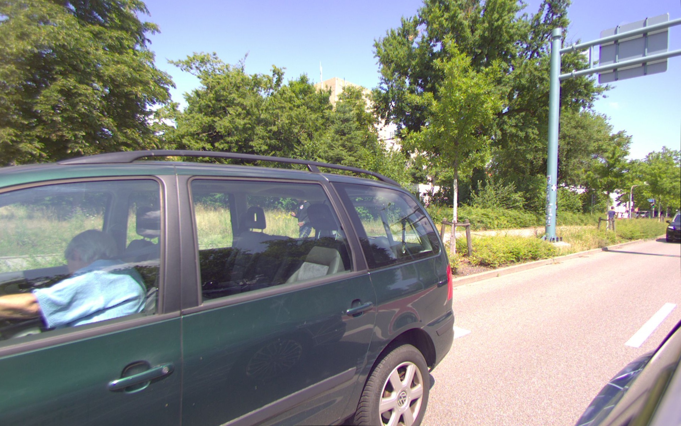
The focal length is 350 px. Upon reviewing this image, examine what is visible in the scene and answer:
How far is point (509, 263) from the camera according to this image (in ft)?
30.5

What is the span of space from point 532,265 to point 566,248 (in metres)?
2.96

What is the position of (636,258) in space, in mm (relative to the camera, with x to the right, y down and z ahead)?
(9591, 1520, 11244)

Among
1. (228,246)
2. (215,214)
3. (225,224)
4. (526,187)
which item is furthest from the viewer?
(526,187)

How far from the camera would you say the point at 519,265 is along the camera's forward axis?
9030 millimetres

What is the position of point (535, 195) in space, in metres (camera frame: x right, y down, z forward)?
(14.78, -0.98, 26.14)

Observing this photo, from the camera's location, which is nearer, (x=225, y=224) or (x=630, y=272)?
(x=225, y=224)

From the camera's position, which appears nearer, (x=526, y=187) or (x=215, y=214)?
(x=215, y=214)

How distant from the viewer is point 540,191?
2605cm

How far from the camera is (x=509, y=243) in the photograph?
980 centimetres

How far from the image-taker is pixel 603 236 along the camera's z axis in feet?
48.0

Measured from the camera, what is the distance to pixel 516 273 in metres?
8.42

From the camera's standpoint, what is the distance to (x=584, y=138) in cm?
3166

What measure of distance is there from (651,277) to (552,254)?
3.16m

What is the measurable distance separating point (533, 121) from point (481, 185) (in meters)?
6.00

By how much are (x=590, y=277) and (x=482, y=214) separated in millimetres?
13347

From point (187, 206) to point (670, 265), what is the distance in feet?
42.9

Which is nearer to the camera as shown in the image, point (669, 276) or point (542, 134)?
point (669, 276)

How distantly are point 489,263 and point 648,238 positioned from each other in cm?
1623

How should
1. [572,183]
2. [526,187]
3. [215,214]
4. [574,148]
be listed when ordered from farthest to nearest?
[572,183]
[574,148]
[526,187]
[215,214]

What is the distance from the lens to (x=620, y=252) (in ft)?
43.0

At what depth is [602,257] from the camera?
1162 cm

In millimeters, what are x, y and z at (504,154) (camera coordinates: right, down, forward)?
(18604, -5774, 38786)
